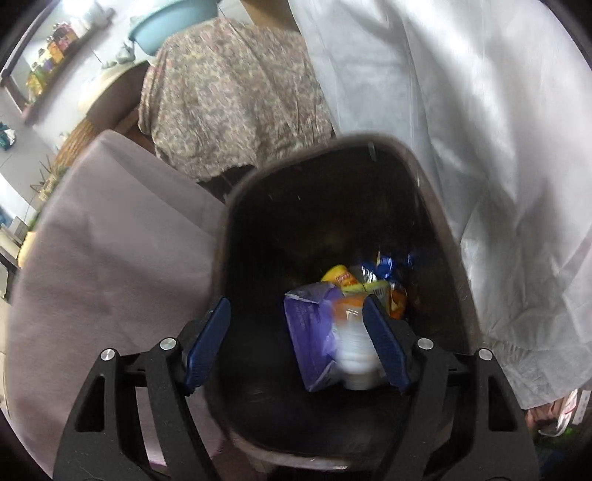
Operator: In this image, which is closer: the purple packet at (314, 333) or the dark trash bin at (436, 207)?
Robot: I'd say the dark trash bin.
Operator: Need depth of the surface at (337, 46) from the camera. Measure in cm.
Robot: Roughly 26.2 cm.
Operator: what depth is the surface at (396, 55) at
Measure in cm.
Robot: Depth: 20.4 cm.
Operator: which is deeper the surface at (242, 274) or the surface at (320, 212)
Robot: That would be the surface at (320, 212).
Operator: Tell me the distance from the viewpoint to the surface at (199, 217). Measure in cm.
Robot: Depth: 25.0 cm.
